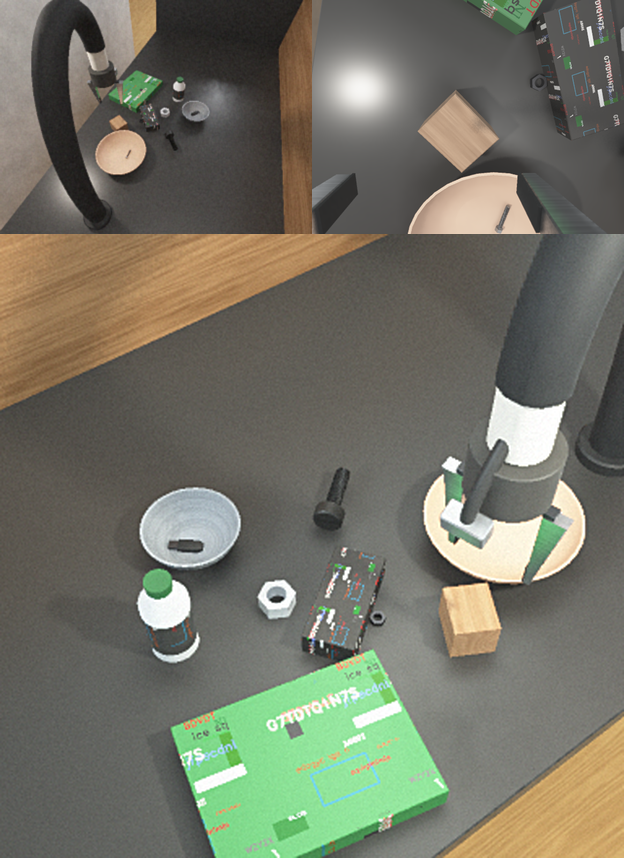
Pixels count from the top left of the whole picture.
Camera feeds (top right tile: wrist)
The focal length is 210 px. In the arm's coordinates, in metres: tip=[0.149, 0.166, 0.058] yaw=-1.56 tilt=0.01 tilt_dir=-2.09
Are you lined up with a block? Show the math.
Block: at (458, 131)
Spot straight below the gripper: (447, 127)
Error right in the picture ~ 0.011 m
Error up in the picture ~ -0.004 m
Picture right, in the arm's axes = (cos(yaw), sin(yaw)) = (cos(-1.56), sin(-1.56)) = (0.011, -1.000)
Picture up, in the arm's axes = (-sin(yaw), cos(yaw)) = (1.000, 0.011)
Move = error right * picture right + error up * picture up = 0.011 * (0.011, -1.000) + (-0.004) * (1.000, 0.011) = (-0.004, -0.011) m
Target = tip + move = (0.149, 0.166) + (-0.004, -0.011) = (0.145, 0.155) m
Distance to move = sqrt((-0.004)**2 + (-0.011)**2) = 0.012 m
Lined up (within 0.02 m)? 0.012 < 0.02, so yes
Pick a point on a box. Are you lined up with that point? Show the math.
Box: at (581, 67)
Spot straight below the gripper: (447, 127)
Error right in the picture ~ 0.133 m
Error up in the picture ~ 0.057 m
Picture right, in the arm's axes = (cos(yaw), sin(yaw)) = (cos(-1.56), sin(-1.56)) = (0.011, -1.000)
Picture up, in the arm's axes = (-sin(yaw), cos(yaw)) = (1.000, 0.011)
Move = error right * picture right + error up * picture up = 0.133 * (0.011, -1.000) + 0.057 * (1.000, 0.011) = (0.058, -0.132) m
Target = tip + move = (0.149, 0.166) + (0.058, -0.132) = (0.207, 0.034) m
Distance to move = sqrt(0.058**2 + (-0.132)**2) = 0.144 m
Lined up (within 0.02 m)? 0.144 >= 0.02, so no
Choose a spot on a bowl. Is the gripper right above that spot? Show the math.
Bowl: at (474, 221)
Spot straight below the gripper: (447, 127)
Error right in the picture ~ 0.033 m
Error up in the picture ~ -0.143 m
Picture right, in the arm's axes = (cos(yaw), sin(yaw)) = (cos(-1.56), sin(-1.56)) = (0.011, -1.000)
Picture up, in the arm's axes = (-sin(yaw), cos(yaw)) = (1.000, 0.011)
Move = error right * picture right + error up * picture up = 0.033 * (0.011, -1.000) + (-0.143) * (1.000, 0.011) = (-0.143, -0.035) m
Target = tip + move = (0.149, 0.166) + (-0.143, -0.035) = (0.006, 0.131) m
Distance to move = sqrt((-0.143)**2 + (-0.035)**2) = 0.147 m
Lined up (within 0.02 m)? 0.147 >= 0.02, so no
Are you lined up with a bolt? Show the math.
Bolt: at (502, 220)
Spot straight below the gripper: (447, 127)
Error right in the picture ~ 0.070 m
Error up in the picture ~ -0.136 m
Picture right, in the arm's axes = (cos(yaw), sin(yaw)) = (cos(-1.56), sin(-1.56)) = (0.011, -1.000)
Picture up, in the arm's axes = (-sin(yaw), cos(yaw)) = (1.000, 0.011)
Move = error right * picture right + error up * picture up = 0.070 * (0.011, -1.000) + (-0.136) * (1.000, 0.011) = (-0.135, -0.071) m
Target = tip + move = (0.149, 0.166) + (-0.135, -0.071) = (0.014, 0.095) m
Distance to move = sqrt((-0.135)**2 + (-0.071)**2) = 0.153 m
Lined up (within 0.02 m)? 0.153 >= 0.02, so no
